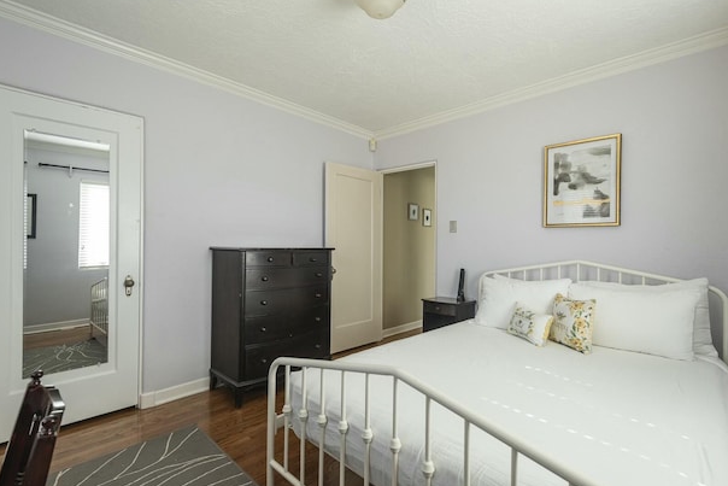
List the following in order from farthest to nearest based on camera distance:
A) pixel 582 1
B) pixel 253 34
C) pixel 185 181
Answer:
pixel 185 181, pixel 253 34, pixel 582 1

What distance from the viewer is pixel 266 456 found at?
188 cm

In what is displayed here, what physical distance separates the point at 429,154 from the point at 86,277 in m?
3.11

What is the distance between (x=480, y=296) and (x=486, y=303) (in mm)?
399

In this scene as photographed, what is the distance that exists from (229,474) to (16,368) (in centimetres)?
150

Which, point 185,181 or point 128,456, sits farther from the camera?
point 185,181

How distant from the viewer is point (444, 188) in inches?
142

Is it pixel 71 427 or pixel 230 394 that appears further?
pixel 230 394

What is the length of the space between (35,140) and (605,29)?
141 inches

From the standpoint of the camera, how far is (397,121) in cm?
387

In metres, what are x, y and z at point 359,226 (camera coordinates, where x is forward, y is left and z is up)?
(4.07, 0.04, 0.19)

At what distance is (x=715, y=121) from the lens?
7.30 ft

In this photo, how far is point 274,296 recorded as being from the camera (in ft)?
9.38

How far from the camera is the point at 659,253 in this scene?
242 centimetres

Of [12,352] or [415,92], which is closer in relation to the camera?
[12,352]

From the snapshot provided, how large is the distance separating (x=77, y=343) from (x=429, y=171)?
432 cm

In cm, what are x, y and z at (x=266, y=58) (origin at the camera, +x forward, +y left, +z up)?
(261, 70, 133)

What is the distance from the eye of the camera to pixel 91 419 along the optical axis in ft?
8.00

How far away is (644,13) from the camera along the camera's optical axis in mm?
2034

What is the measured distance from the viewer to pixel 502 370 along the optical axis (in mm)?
1807

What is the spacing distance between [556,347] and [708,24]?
2159 millimetres

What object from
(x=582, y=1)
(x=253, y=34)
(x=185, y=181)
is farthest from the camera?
(x=185, y=181)

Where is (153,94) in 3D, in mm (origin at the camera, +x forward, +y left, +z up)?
(2678, 1550, 1094)
